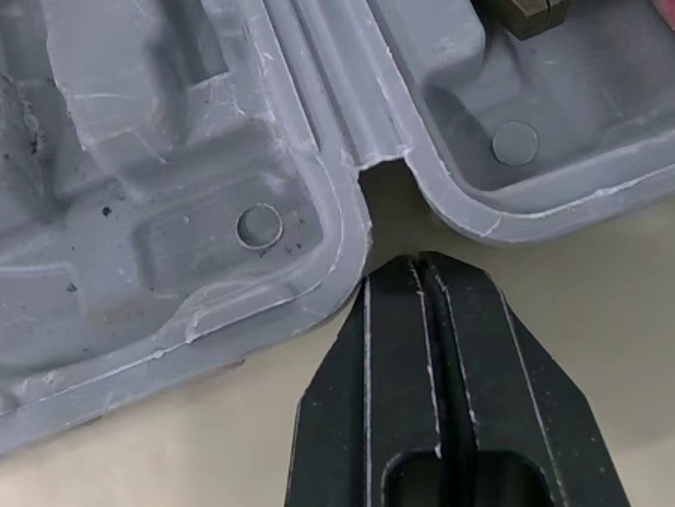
I need the actual distance from the surface at x=75, y=63 to the surface at x=569, y=388, not the on-screen one.
Answer:
3.6 in
Is the surface at x=391, y=54 in excess of 7.5 in from the lens?
Answer:
no
What's the z-distance of the surface at x=334, y=214 from the camera?
Answer:
3.3 in
